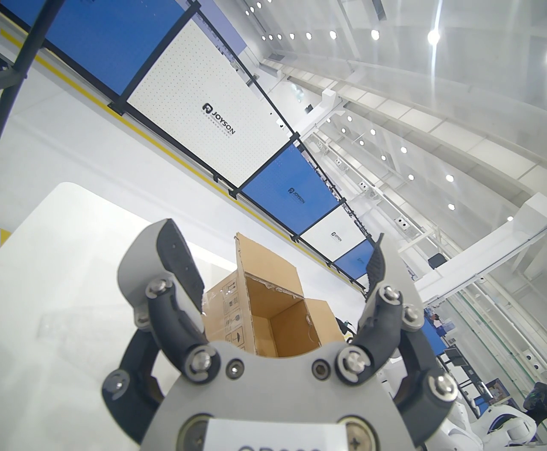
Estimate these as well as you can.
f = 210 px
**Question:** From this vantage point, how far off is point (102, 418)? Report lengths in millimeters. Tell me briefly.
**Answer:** 269 mm or so.

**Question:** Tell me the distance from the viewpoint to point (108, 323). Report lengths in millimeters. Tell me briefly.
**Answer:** It's 355 mm away.

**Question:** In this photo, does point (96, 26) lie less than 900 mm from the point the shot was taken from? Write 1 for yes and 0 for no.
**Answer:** 0

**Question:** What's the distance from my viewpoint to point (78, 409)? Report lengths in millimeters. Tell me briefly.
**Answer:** Its depth is about 255 mm.

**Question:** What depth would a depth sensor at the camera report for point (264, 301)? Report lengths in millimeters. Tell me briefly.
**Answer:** About 616 mm.

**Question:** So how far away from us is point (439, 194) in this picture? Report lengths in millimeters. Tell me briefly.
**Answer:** It's about 6274 mm away.

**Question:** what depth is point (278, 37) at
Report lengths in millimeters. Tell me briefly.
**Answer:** The depth is 7551 mm.

